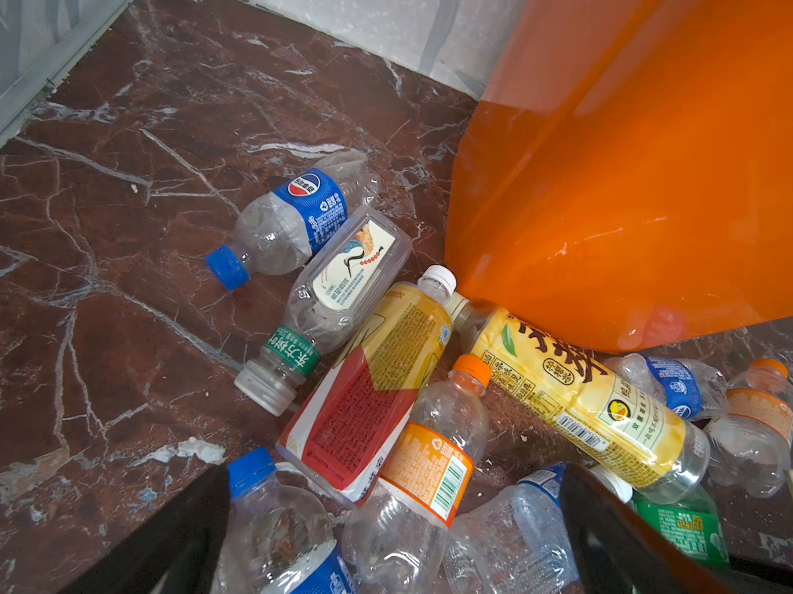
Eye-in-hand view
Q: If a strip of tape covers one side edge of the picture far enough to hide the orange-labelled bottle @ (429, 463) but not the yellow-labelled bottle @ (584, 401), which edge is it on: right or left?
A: Left.
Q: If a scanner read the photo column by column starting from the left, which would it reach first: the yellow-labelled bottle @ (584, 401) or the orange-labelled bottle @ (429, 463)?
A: The orange-labelled bottle.
